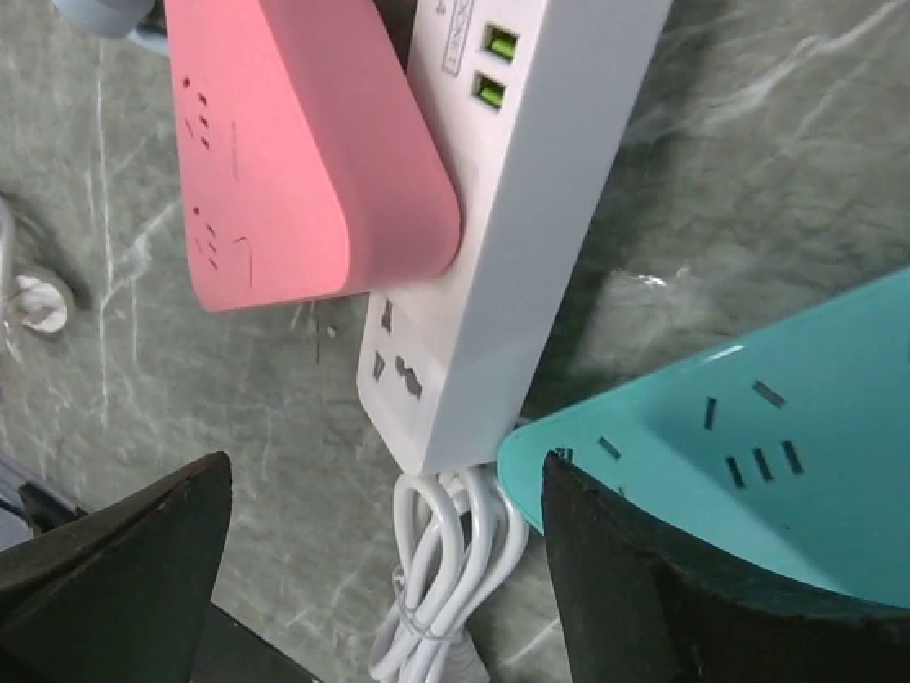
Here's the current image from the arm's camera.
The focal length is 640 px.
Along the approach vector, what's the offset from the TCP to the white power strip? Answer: approx. 1.8 inches
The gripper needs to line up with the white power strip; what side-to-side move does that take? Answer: right by 1.1 inches
